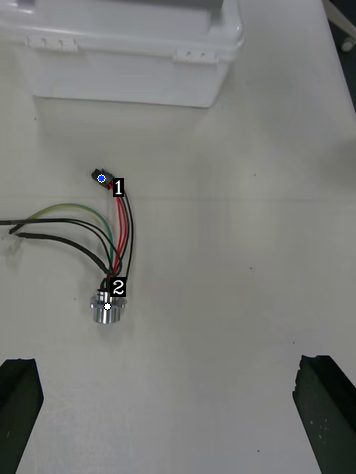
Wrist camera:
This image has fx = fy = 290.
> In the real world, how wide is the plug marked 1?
A gripper closing on the plug marked 1 needs an opening of about 17 mm.
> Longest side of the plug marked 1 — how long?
Tip to tip, the plug marked 1 measures about 24 mm.
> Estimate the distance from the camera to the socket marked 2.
The camera's distance to the socket marked 2 comes out to 279 mm.
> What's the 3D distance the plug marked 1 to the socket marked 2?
The plug marked 1 and the socket marked 2 sit about 144 mm from each other.
